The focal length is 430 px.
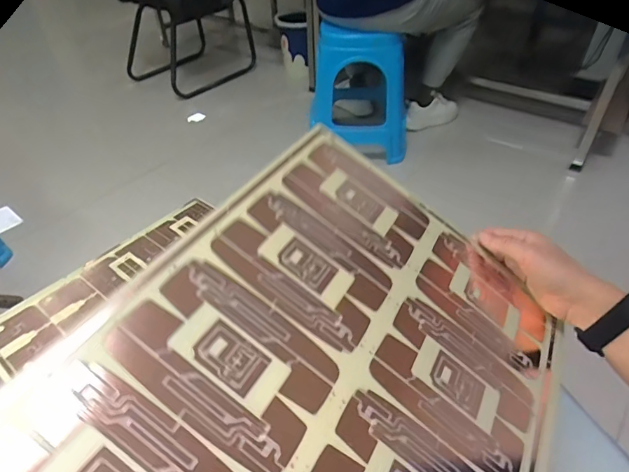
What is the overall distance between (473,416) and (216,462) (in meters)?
0.21

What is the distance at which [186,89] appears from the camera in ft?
7.67

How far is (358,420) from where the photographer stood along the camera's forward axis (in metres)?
0.31

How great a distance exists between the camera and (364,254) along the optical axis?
0.40 meters

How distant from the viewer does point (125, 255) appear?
0.60m

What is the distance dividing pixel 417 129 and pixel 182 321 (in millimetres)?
1639

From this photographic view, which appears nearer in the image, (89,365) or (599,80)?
(89,365)

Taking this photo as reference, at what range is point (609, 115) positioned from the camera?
4.957 feet

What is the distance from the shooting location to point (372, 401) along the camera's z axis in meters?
0.32

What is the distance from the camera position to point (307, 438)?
291 millimetres

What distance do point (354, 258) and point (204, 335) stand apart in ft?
0.49

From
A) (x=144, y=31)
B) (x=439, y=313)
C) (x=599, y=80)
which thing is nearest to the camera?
(x=439, y=313)

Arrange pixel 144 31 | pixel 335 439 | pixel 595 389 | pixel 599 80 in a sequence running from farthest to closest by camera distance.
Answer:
pixel 144 31 → pixel 599 80 → pixel 595 389 → pixel 335 439

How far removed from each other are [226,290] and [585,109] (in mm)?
1720

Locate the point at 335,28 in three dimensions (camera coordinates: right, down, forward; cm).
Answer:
(6.8, -66.2, 138.5)

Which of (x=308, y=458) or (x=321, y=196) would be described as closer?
(x=308, y=458)

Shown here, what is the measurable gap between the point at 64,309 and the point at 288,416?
0.38 metres

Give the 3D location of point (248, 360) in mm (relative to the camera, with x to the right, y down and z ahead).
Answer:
(-47, 88, 306)

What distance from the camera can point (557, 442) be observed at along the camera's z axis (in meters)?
0.46

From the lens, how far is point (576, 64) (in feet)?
6.15

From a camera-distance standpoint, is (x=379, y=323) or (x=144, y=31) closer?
(x=379, y=323)

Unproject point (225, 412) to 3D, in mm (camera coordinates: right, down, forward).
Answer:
(-58, 114, 282)

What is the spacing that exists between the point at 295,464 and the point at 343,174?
0.890 ft
